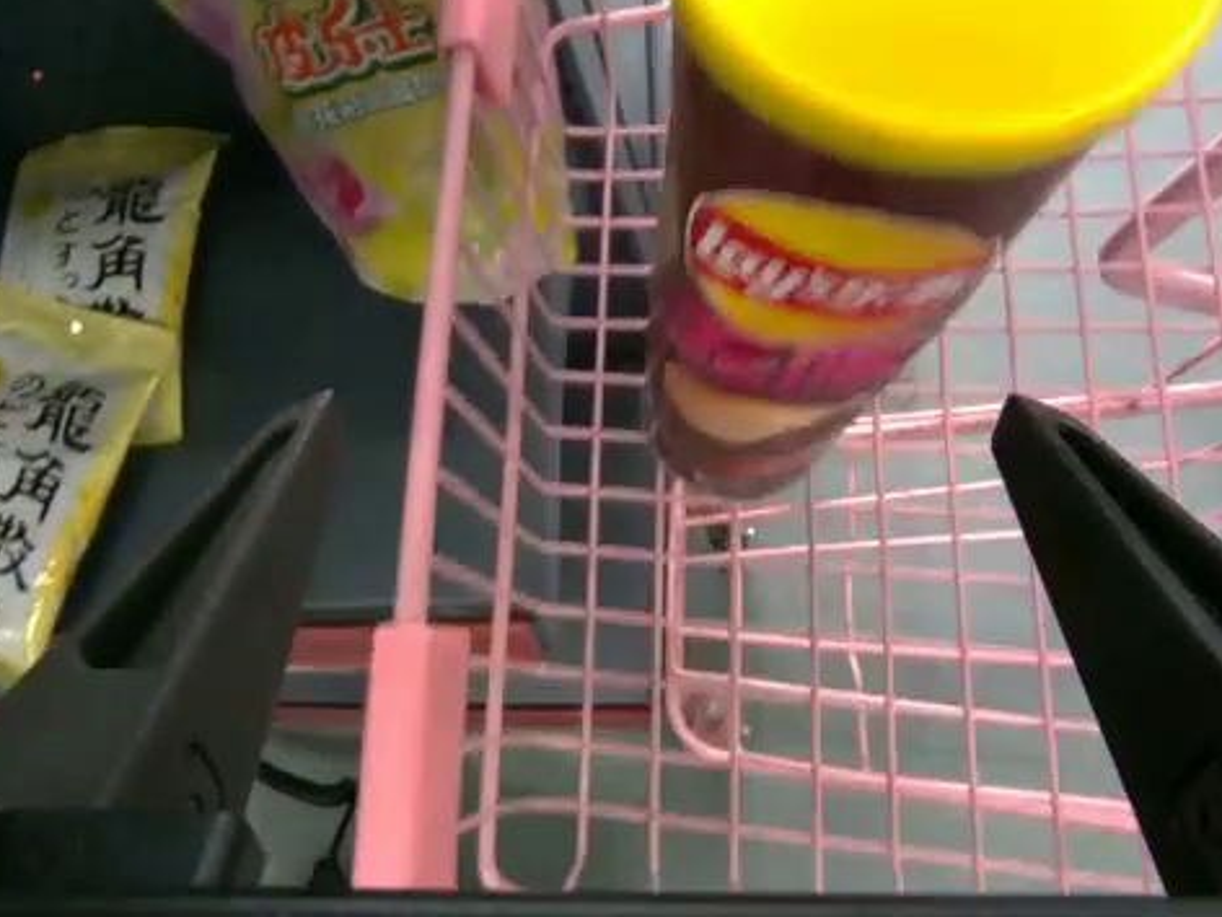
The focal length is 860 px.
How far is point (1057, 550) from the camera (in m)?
0.106
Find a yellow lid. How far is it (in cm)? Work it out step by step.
Position in the image: (946, 79)
Edges: (715, 79), (1171, 79)
Apparent span = 1171 - 715 = 456 px
Physical span ≈ 5.7 cm
Distance = focal length × physical span / apparent span = 860 × 5.7 / 456 = 10.8 cm
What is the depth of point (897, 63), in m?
0.106
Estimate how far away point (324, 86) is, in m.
0.351
